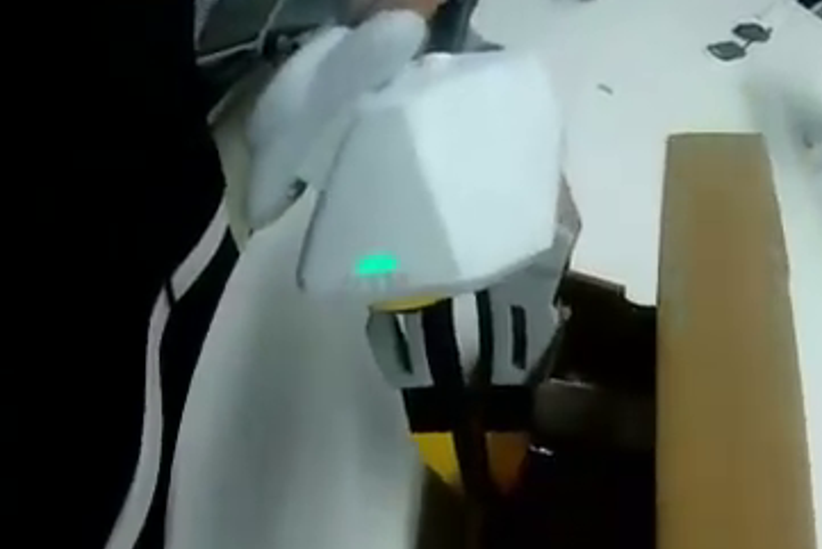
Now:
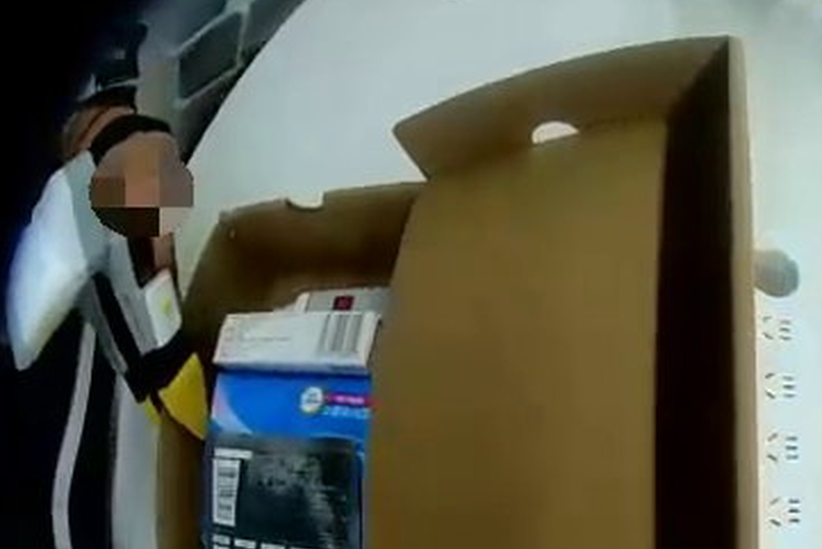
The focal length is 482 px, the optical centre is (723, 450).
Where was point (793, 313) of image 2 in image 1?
out of view
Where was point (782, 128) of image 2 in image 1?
out of view
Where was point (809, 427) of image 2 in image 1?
out of view
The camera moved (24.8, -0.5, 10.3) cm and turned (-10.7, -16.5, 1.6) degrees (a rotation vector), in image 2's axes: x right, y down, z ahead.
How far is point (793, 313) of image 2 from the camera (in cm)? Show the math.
In image 1: out of view, so can't triangulate
Estimated depth ~ 33.8 cm
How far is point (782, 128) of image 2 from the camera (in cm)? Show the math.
In image 1: out of view, so can't triangulate
Estimated depth ~ 36.2 cm
